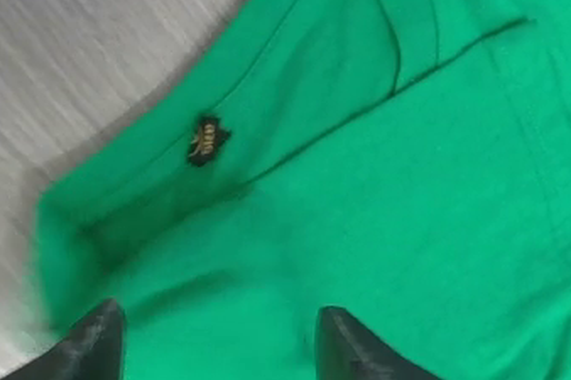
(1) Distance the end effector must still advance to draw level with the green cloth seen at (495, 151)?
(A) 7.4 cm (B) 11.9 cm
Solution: B
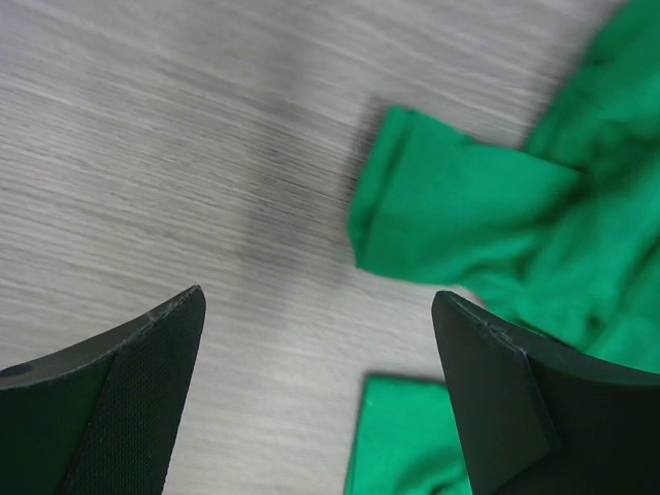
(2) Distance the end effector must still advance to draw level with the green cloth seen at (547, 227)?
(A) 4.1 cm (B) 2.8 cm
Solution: A
